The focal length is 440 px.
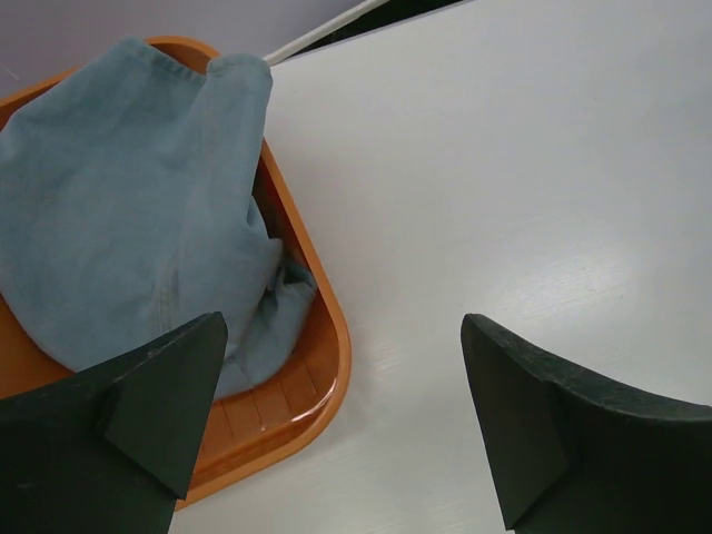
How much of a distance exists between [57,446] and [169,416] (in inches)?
1.56

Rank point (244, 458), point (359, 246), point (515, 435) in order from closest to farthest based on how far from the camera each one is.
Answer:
point (515, 435) → point (244, 458) → point (359, 246)

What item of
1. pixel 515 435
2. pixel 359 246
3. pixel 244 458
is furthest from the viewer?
pixel 359 246

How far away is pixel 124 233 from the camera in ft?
1.339

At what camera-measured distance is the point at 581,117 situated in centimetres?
52.2

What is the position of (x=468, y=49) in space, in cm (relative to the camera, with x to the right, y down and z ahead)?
(14.2, -29.0, 56.0)

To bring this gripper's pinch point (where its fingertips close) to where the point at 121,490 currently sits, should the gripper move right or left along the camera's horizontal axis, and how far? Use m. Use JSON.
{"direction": "left", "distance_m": 0.041}

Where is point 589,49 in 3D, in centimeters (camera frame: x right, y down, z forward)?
(29.1, -28.4, 54.6)

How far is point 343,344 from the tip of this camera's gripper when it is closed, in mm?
173

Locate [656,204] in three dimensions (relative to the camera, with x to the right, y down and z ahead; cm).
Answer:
(33.6, -7.8, 48.6)

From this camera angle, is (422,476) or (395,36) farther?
(395,36)

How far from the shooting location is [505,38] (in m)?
0.560

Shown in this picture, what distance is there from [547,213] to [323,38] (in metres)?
0.387

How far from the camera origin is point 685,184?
48.9 cm

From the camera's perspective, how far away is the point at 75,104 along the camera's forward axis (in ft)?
1.287

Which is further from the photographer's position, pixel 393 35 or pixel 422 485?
pixel 393 35

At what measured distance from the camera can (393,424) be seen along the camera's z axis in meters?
0.454

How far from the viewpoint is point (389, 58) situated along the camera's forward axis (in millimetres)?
567

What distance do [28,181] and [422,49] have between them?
18.53 inches

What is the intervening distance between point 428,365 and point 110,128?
1.287 ft

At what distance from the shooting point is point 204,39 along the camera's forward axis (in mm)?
559

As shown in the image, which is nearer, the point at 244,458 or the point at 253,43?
the point at 244,458

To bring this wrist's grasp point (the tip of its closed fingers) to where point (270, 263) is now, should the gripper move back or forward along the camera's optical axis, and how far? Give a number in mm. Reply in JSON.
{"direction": "forward", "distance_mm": 191}

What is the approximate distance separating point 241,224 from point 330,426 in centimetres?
25.1

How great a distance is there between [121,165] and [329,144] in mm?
237

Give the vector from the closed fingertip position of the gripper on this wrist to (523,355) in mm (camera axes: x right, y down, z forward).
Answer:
(44, 3, -49)

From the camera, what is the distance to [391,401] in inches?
18.12
